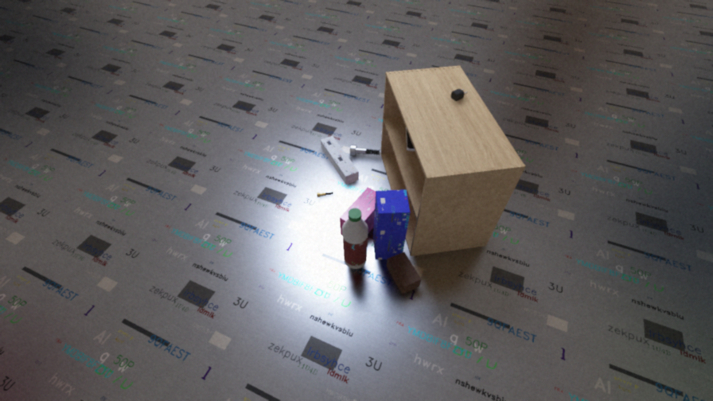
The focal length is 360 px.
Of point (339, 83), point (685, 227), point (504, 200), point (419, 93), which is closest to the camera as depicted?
point (504, 200)

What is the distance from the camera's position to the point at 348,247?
2.784 ft

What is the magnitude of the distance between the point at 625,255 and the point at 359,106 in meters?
0.96

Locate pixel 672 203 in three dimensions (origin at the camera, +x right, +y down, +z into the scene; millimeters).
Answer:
(927, 8, 1055)

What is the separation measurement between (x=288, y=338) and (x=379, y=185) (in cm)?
51.5

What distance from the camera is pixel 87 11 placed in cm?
191.9

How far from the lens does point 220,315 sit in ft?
2.76

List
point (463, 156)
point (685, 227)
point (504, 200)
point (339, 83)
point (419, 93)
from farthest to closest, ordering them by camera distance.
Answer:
1. point (339, 83)
2. point (685, 227)
3. point (419, 93)
4. point (504, 200)
5. point (463, 156)

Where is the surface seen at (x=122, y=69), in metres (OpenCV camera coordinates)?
(-1.007, -0.562, 1.542)

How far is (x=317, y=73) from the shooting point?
1.52 meters

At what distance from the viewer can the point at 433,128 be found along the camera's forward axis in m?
0.81

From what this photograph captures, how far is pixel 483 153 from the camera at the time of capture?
759 mm

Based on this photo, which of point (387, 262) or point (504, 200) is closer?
point (504, 200)

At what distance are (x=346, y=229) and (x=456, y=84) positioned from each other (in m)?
0.47

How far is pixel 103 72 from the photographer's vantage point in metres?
1.53

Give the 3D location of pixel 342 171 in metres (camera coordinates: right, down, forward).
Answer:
(-0.042, -0.088, 1.090)

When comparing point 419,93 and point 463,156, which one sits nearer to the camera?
point 463,156

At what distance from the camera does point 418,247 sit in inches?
35.91

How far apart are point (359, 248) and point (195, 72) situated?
117.3cm

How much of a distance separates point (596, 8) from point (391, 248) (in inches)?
76.81

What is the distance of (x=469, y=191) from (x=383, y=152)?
0.46m

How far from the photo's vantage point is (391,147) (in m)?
1.17
